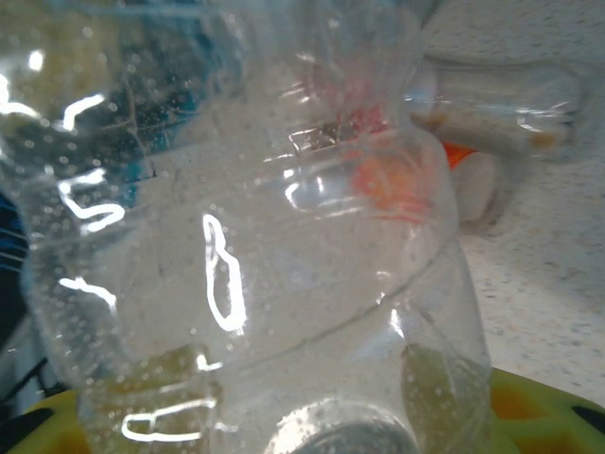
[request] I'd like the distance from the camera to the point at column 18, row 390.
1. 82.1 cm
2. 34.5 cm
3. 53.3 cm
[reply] 3
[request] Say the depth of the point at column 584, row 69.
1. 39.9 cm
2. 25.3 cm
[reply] 2
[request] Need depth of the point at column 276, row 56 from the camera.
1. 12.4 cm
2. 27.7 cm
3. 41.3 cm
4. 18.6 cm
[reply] 4
